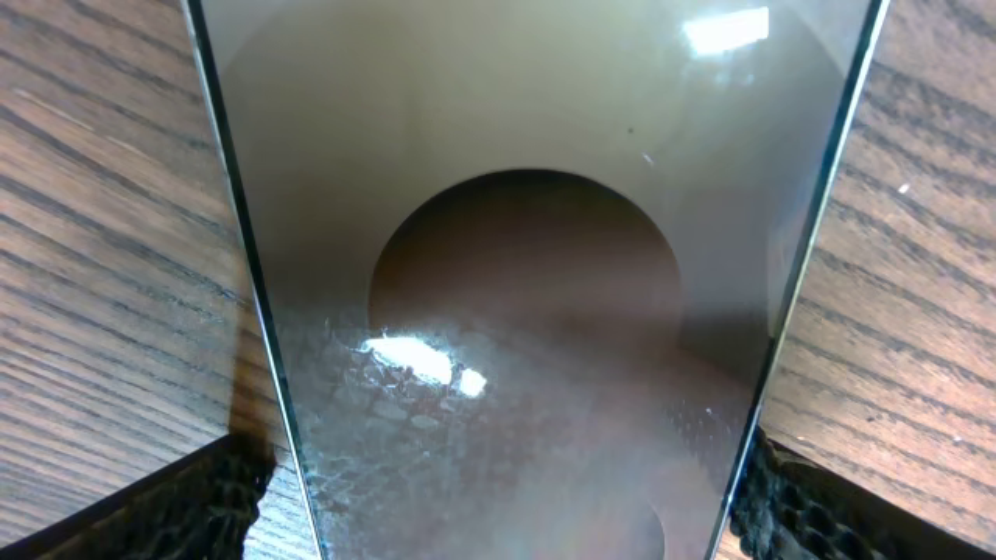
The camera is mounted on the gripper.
1. From the wrist cam's point of view, where is the phone relative to the gripper's aim, horizontally and vertically? Tell me briefly.
Move 0.6 centimetres to the right and 5.5 centimetres up to align with the phone.
2. Estimate depth: the phone. Tell me briefly.
Depth: 7.2 centimetres.
